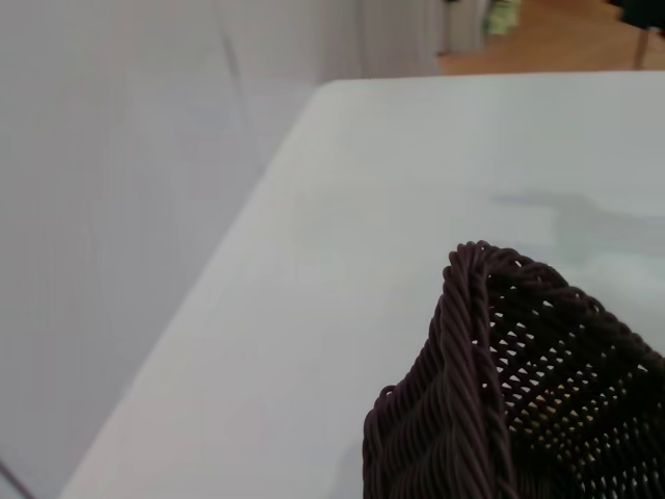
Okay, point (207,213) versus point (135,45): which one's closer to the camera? Point (135,45).
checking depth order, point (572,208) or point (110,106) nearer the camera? Point (110,106).
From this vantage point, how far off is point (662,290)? 0.495 meters.
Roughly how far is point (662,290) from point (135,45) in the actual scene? 0.447 meters.
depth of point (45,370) 0.435 meters.
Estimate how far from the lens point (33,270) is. 0.413 meters.
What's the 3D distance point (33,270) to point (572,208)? 0.449 meters.
